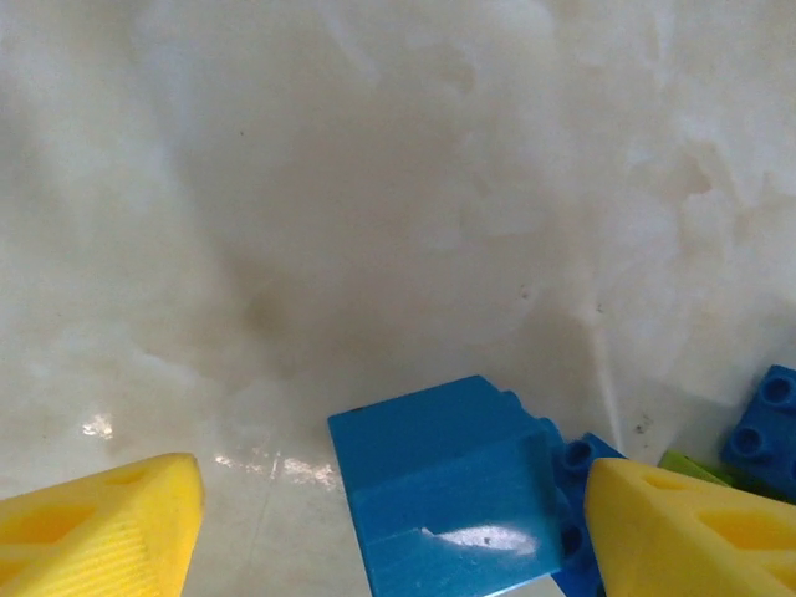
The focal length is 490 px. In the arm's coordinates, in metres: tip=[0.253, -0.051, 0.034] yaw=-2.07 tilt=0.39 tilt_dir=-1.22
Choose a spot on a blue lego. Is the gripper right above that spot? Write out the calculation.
Blue lego: pixel (445, 465)
Where the gripper would land: (394, 481)
Error right in the picture ≈ 0.008 m
Error up in the picture ≈ 0.006 m
Picture right, in the arm's axes = (cos(yaw), sin(yaw)) = (cos(-2.07), sin(-2.07)) = (-0.479, -0.878)
Picture up, in the arm's axes = (-sin(yaw), cos(yaw)) = (0.878, -0.479)
Move = error right × picture right + error up × picture up = 0.008 × (-0.479, -0.878) + 0.006 × (0.878, -0.479) = (0.001, -0.010) m
Goal = tip + move = (0.253, -0.051) + (0.001, -0.010) = (0.254, -0.061) m
Distance to move = √(0.001² + (-0.010)²) = 0.010 m
Lined up (within 0.02 m)? 0.010 < 0.02, so yes
